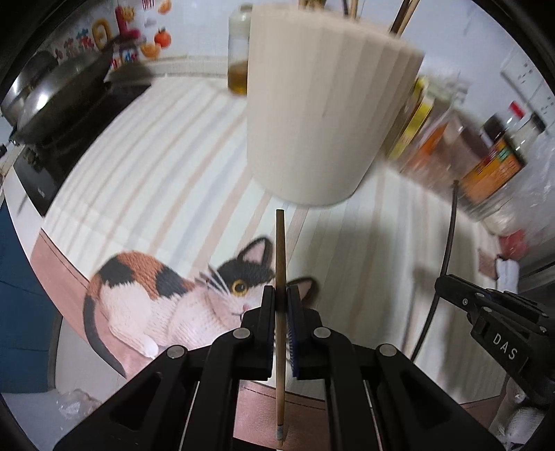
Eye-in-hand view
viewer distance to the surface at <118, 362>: 6.5 in
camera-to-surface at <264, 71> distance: 4.8 in
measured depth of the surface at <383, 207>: 10.5 in
